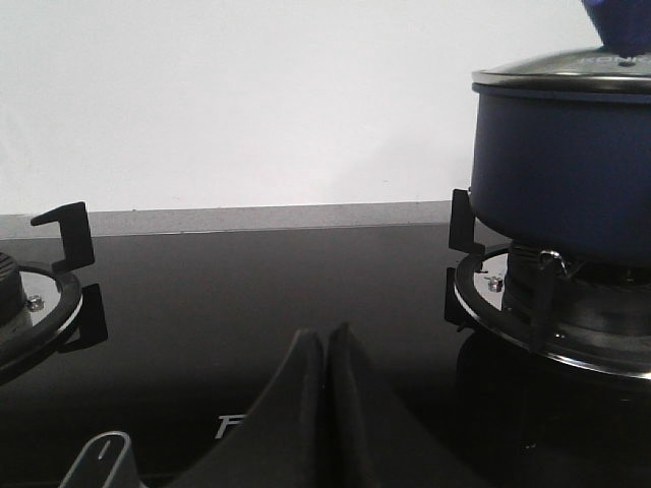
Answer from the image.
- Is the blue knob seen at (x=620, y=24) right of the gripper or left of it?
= right
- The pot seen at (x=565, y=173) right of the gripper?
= yes
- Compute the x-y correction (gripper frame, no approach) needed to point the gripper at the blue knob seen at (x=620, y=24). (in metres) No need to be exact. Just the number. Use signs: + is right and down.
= [0.16, -0.08]
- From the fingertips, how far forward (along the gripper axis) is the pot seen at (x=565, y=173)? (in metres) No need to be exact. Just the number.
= 0.14
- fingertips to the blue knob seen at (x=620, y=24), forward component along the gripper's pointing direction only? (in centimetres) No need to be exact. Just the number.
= 19
